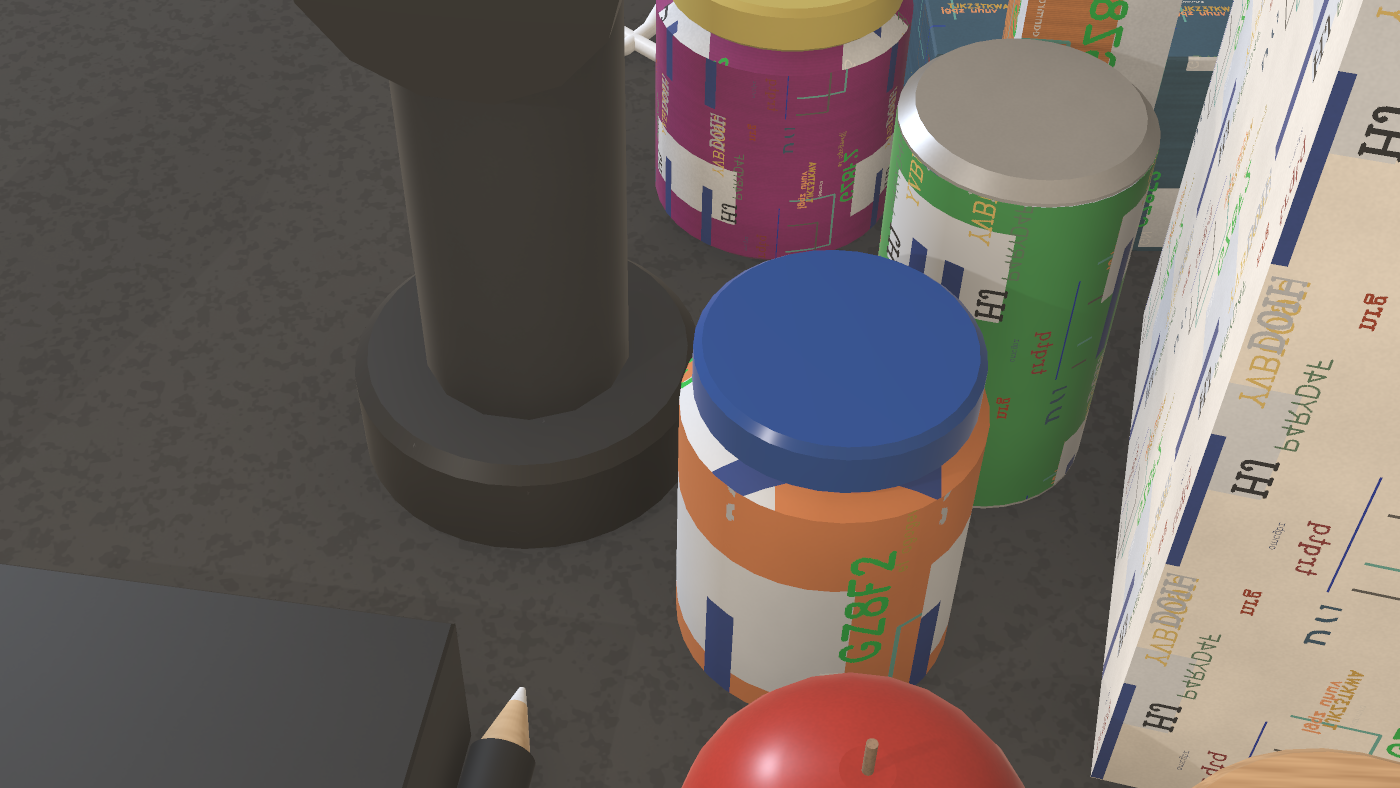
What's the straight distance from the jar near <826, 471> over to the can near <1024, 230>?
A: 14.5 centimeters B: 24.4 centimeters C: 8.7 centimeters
C
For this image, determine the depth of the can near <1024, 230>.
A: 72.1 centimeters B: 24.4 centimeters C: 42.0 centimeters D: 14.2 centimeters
C
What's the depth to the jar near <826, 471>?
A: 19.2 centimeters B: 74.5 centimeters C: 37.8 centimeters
C
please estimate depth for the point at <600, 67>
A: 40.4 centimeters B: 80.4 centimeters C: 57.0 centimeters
A
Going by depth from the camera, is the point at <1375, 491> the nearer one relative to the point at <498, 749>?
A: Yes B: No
A
